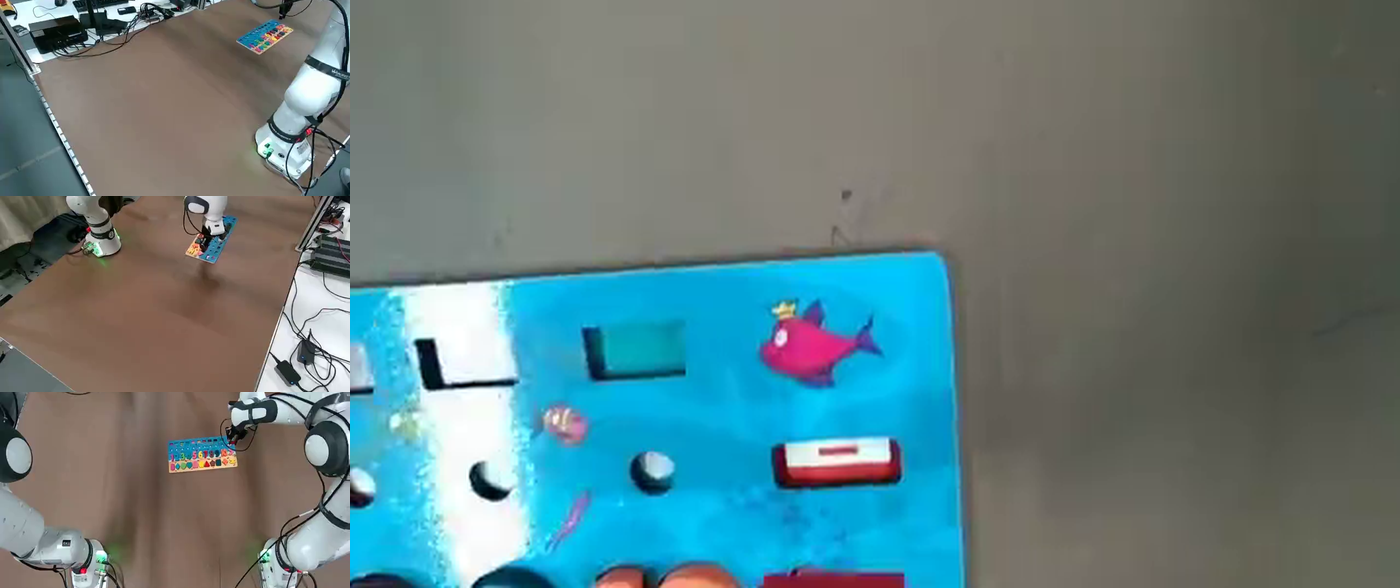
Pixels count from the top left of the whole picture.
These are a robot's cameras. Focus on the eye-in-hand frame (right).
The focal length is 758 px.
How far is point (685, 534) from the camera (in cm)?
20.4
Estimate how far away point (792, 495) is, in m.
0.20
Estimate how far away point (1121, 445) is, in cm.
19.7
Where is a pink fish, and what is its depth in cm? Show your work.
Pixel: (819, 345)
Edges: (803, 312), (832, 375)
Apparent size = √((832 − 803)² + (375 − 312)²) = 69 px
Actual size ≈ 1.8 cm
Depth = focal length × actual size / apparent size = 758 × 1.8 / 69 = 19.8 cm
